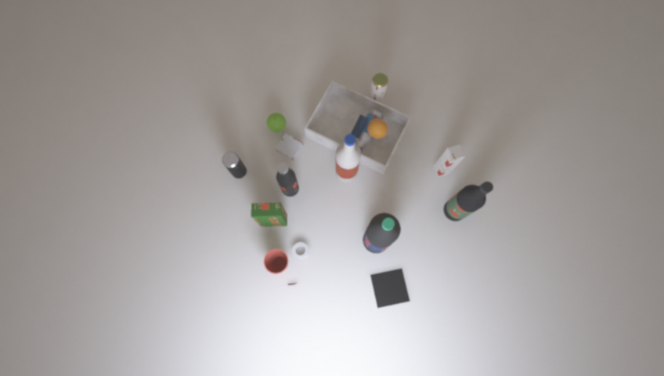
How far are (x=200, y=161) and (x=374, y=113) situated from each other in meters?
0.62

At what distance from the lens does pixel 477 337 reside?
1265 millimetres

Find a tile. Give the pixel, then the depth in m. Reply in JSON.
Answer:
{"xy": [389, 287], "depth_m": 1.299}

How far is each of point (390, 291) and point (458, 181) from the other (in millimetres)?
440

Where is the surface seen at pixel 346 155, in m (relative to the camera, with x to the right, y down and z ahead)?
(0.042, -0.094, 1.182)

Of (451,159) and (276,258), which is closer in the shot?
(451,159)

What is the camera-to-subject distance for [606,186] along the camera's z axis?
138.9 centimetres

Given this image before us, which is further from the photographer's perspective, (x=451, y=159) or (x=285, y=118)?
(x=285, y=118)

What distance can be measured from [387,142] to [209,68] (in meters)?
0.71

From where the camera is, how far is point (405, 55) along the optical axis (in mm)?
1520

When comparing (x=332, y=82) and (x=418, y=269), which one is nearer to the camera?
(x=418, y=269)

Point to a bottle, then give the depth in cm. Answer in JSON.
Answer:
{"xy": [348, 159], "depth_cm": 119.3}

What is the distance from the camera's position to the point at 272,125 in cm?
138.9

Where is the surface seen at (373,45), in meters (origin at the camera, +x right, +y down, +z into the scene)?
(0.154, -0.534, 1.531)

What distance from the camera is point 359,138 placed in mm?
1378

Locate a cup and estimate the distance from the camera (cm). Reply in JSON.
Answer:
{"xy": [276, 261], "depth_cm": 132.2}

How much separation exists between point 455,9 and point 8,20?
5.603 ft

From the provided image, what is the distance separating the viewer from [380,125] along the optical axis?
1.32m

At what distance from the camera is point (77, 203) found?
137.6cm

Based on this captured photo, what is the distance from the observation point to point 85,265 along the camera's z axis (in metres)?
1.32
